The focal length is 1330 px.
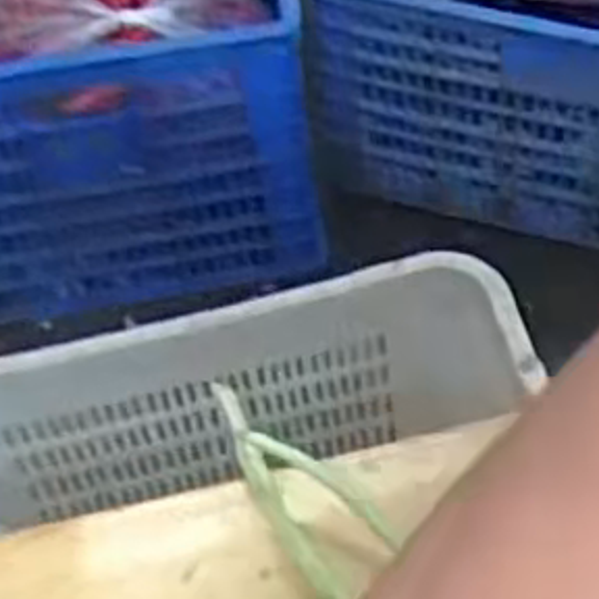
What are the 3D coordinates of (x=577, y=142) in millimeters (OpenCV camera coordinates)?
(309, -174, 1458)

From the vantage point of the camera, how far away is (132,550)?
61.9cm

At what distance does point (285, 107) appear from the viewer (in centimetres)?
139.9

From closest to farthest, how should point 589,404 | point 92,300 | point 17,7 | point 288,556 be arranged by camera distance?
point 589,404
point 288,556
point 17,7
point 92,300

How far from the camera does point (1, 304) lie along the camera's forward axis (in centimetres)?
158.3

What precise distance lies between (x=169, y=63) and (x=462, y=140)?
0.40 m

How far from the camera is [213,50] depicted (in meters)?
1.32

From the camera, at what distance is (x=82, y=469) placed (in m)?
1.35

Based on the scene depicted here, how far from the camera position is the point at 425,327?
1272 mm

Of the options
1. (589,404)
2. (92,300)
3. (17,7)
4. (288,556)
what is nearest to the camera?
(589,404)

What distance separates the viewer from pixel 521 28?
1360 mm

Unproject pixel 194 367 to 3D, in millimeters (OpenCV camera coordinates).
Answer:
(-98, 63, 1274)

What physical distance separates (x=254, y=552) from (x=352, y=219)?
108.4cm

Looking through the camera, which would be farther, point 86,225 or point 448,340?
point 86,225

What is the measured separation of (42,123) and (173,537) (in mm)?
818

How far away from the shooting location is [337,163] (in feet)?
5.30

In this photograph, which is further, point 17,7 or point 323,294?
point 17,7

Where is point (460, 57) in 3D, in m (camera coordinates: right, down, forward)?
(0.176, -0.266, 1.441)

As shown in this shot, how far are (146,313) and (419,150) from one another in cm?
38.4

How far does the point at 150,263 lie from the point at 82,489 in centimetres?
31.4

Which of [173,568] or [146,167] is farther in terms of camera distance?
[146,167]

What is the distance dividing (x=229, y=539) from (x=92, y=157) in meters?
0.86

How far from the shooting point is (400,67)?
148.7 centimetres
